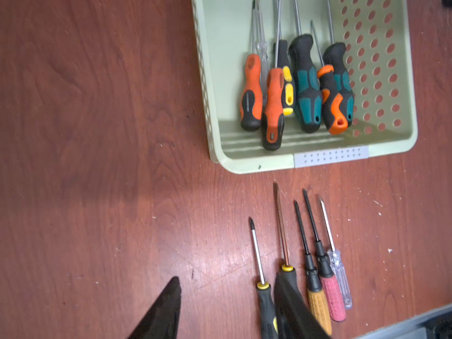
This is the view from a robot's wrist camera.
If the end effector should aim straight at the orange-and-black screwdriver seen at (251, 105), what in-plane move is needed?

24 mm right, 54 mm up

If the end effector should aim straight at the pale green perforated bin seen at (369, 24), what in-plane move is needed?

166 mm right, 133 mm up

How far back from the lens is the orange-and-black screwdriver seen at (251, 105)?

Approximately 214 mm

Forward gap along the tool axis between gripper tips and the pale green perforated bin?

Approximately 212 mm

